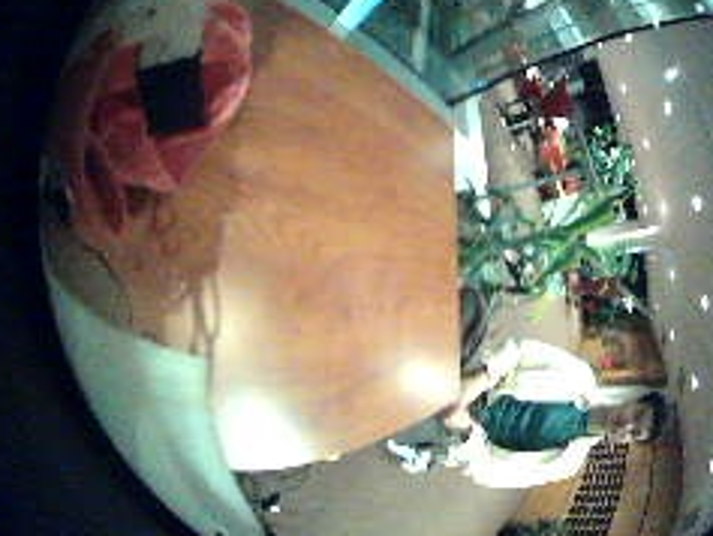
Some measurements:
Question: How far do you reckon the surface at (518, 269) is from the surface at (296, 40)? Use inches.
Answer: ~40.7 in

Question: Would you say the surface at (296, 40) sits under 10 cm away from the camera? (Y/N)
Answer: N

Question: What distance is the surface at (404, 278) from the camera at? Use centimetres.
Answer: I'd estimate 34.8 cm.

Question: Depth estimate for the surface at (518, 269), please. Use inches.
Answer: It's roughly 31.5 in from the lens.

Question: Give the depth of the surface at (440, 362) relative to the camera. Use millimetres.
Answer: 382 mm or so.

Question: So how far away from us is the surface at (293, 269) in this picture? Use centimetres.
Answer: 26.4 cm or so.

